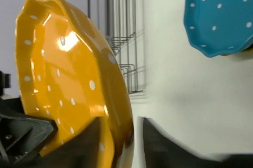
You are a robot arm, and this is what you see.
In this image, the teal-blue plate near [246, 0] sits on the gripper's right.
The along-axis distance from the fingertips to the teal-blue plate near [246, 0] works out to 7in.
